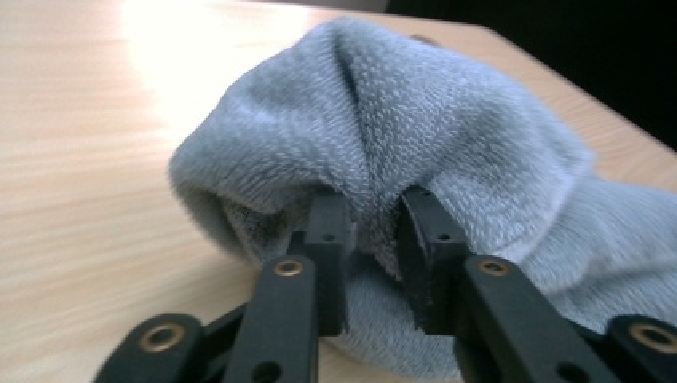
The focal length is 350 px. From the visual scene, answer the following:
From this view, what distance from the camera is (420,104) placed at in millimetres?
96

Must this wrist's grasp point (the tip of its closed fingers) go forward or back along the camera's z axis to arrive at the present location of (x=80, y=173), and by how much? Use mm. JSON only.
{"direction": "forward", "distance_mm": 65}

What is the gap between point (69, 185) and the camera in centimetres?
17.2

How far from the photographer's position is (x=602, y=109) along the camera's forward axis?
0.533 m

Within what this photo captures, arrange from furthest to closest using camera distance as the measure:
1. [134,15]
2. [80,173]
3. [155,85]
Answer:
[134,15] > [155,85] > [80,173]

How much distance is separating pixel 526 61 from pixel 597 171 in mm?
287

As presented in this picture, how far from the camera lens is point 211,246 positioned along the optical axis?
0.571 ft

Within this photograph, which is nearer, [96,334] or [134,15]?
[96,334]

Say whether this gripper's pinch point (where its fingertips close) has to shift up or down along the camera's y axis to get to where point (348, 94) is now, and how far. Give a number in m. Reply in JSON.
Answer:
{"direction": "up", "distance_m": 0.035}

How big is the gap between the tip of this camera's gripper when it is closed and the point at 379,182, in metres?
0.019

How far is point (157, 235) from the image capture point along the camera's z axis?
16.9 cm

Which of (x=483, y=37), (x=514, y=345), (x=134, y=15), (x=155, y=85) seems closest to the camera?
(x=514, y=345)

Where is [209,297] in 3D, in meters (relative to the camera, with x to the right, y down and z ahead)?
(-0.058, 0.048, 0.157)

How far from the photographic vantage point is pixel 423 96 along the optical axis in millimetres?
97

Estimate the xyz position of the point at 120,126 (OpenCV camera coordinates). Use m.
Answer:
(-0.132, -0.039, 0.208)

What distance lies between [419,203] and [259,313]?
0.050 m

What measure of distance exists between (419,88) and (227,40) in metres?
0.279

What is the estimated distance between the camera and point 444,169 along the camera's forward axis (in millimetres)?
100

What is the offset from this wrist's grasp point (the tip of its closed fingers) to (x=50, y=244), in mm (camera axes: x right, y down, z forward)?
(-136, 16, 37)

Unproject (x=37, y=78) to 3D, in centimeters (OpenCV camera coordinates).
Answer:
(-18.7, -7.0, 21.3)

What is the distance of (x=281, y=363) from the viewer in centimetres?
4.9

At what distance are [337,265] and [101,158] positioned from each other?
0.578ft

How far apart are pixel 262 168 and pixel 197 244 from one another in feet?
0.322

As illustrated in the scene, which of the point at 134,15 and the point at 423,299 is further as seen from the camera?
the point at 134,15

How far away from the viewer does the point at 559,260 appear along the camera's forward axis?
0.351 ft

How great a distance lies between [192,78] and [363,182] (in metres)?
0.220
